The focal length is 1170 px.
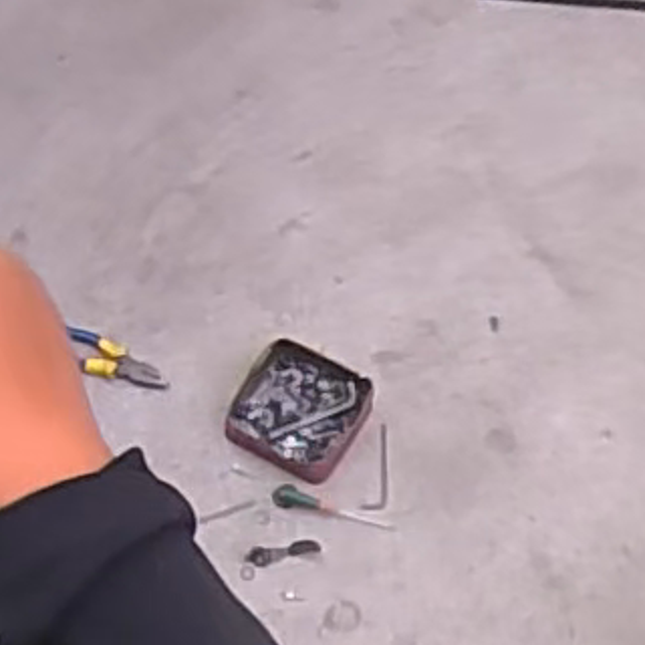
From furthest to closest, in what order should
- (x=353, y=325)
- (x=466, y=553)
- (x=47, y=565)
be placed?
(x=353, y=325)
(x=466, y=553)
(x=47, y=565)

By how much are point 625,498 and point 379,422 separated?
1.057 feet

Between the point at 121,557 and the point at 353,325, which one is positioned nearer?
the point at 121,557

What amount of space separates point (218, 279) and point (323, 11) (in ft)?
1.729

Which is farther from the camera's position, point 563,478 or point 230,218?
point 230,218

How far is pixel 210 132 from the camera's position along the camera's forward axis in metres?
1.776

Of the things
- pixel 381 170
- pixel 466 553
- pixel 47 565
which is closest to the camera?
pixel 47 565

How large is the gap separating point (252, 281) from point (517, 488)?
0.462 meters

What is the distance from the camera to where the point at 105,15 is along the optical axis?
187.3 cm

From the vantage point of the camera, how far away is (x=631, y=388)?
1558 mm

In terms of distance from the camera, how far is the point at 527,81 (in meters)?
1.871

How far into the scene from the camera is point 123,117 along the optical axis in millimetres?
1801

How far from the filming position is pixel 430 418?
5.009ft

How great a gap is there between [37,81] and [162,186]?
0.280 meters

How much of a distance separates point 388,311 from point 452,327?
0.298ft

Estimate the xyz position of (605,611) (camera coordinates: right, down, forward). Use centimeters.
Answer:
(34.0, 34.7, 139.5)

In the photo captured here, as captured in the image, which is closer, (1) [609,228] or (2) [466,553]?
(2) [466,553]

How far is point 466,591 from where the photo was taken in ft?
4.613

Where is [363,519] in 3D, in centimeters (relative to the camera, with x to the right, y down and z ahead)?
(5.1, 24.4, 144.3)

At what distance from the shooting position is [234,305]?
159.5 cm

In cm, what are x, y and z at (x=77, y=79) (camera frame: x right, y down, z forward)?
(-37.9, -37.4, 184.2)

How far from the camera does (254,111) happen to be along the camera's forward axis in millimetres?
1794

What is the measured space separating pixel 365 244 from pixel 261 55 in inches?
15.05
